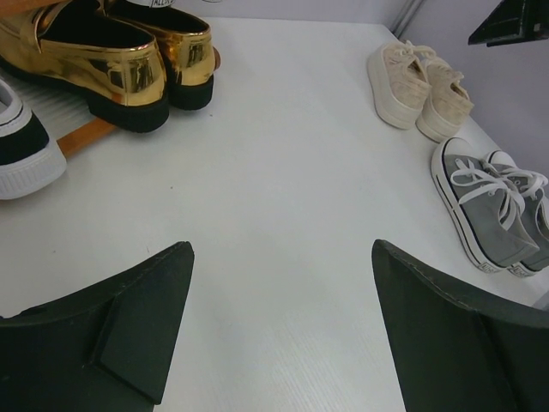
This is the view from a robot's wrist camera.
Prompt: How close are the fingertips to the loafer at (60, 46), distance-wise?
Response: Roughly 35.4 centimeters.

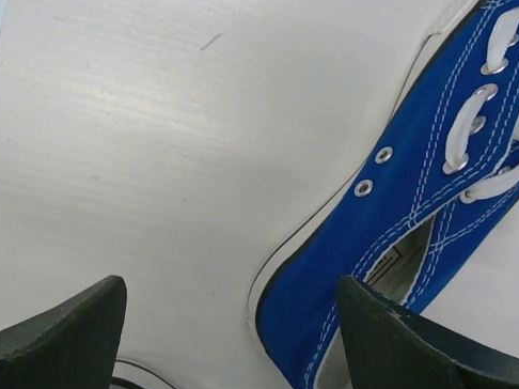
Prompt: How close are the fingertips to the blue sneaker at (483, 134), distance-wise?
Response: Roughly 11.7 centimeters.

